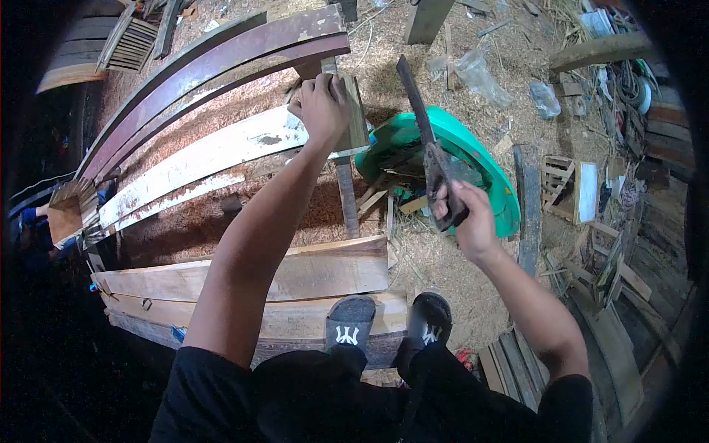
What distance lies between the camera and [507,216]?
760mm

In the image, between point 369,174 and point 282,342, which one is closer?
point 282,342

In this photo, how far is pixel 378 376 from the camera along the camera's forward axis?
1.23 meters

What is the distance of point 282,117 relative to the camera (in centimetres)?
39.8

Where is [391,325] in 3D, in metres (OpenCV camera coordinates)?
(0.087, 0.253, 0.552)

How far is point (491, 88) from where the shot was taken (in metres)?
0.76

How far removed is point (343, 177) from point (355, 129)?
113 millimetres

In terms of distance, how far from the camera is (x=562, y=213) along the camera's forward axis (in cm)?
82.8

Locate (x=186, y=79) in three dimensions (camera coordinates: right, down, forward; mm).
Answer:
(-423, -368, 341)

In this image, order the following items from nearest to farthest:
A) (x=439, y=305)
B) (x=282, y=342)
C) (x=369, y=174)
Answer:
(x=439, y=305) < (x=282, y=342) < (x=369, y=174)

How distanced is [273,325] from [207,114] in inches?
37.65

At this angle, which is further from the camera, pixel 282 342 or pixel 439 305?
pixel 282 342

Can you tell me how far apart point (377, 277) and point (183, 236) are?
1.08 meters

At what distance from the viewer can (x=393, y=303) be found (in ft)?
1.74

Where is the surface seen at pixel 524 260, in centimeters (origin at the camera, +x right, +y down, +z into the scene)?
(90.7, 17.5, 98.6)

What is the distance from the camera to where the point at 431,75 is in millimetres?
793

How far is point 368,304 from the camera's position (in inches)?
20.13

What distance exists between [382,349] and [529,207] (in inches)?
38.25

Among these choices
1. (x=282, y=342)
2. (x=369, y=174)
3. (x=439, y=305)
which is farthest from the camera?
(x=369, y=174)

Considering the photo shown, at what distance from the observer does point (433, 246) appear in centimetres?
105.2

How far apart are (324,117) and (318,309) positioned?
44.9 cm

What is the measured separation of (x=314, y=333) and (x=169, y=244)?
110.0 cm
